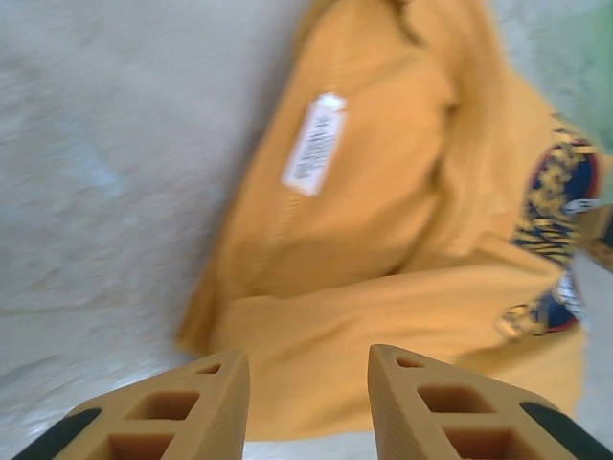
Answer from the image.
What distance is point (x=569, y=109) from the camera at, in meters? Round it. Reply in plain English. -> Along the camera's viewing axis, point (x=569, y=109) is 0.35 m out.
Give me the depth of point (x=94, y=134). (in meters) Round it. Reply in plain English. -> Relative to the camera, point (x=94, y=134) sits at a depth of 0.14 m.
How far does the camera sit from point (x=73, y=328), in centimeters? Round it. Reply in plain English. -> In this image, the depth of point (x=73, y=328) is roughly 13 cm.
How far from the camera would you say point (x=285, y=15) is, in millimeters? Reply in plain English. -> Measured from the camera, point (x=285, y=15) is 185 mm away.
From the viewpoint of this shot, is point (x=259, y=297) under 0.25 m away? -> Yep
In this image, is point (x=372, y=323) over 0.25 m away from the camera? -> Nope
